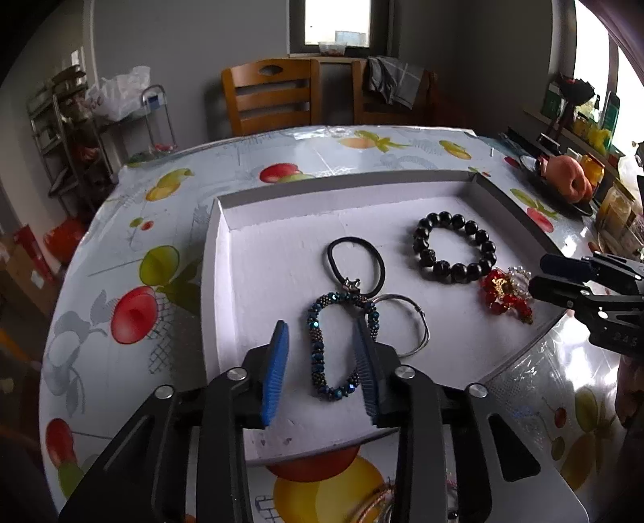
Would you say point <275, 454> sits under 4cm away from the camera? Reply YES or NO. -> NO
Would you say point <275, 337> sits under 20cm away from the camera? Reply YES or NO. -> YES
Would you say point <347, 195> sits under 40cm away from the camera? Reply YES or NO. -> YES
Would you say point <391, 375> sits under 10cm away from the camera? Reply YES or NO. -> YES
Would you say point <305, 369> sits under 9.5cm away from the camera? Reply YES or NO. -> NO
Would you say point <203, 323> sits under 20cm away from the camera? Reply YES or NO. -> YES
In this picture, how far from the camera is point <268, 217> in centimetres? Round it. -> The camera is separated from point <268, 217> by 21cm.
